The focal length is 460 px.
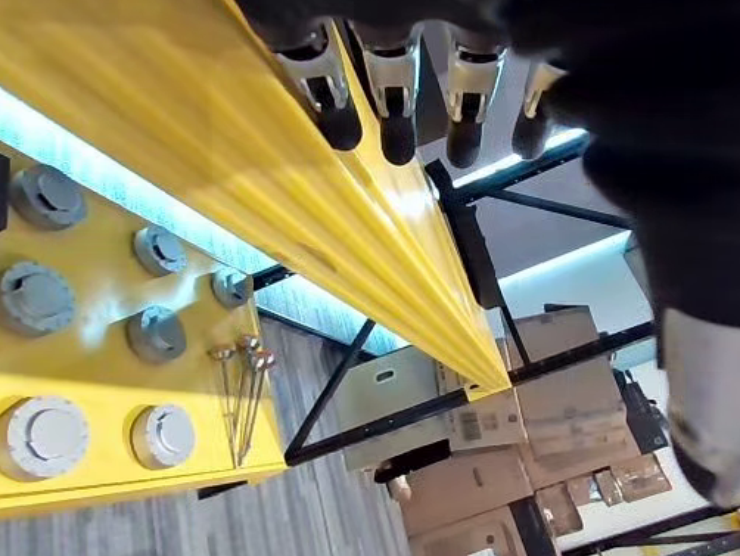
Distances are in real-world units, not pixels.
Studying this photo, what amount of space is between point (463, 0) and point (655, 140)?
3.3 cm

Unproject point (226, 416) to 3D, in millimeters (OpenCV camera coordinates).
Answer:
(-254, 247, 845)

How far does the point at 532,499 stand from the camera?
1778 millimetres

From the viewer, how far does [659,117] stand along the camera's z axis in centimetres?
5.7

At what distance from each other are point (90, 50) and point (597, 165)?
0.11 meters

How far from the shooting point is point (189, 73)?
11.9cm

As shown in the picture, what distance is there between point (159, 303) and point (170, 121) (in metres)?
0.74

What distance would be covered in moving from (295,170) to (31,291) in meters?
0.58

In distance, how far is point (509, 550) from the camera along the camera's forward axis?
5.752 ft

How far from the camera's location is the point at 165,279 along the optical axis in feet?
2.79

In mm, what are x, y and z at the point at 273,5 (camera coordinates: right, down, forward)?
(-15, -42, 72)

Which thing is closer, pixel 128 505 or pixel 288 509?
pixel 128 505

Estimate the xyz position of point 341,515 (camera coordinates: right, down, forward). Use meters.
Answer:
(-0.089, 0.755, 1.473)

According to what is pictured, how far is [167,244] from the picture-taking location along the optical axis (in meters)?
0.87

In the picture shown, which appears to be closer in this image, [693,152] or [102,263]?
[693,152]

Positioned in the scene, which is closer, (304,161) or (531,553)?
(304,161)

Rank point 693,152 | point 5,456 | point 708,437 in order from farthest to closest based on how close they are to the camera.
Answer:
point 5,456
point 708,437
point 693,152

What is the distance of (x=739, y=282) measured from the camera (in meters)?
0.07

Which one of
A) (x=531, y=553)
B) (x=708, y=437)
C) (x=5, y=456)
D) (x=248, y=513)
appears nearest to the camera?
(x=708, y=437)

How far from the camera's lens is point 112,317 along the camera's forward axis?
2.306 feet

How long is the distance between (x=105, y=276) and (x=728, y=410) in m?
0.79

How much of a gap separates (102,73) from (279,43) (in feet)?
0.18

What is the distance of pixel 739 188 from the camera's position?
61 millimetres
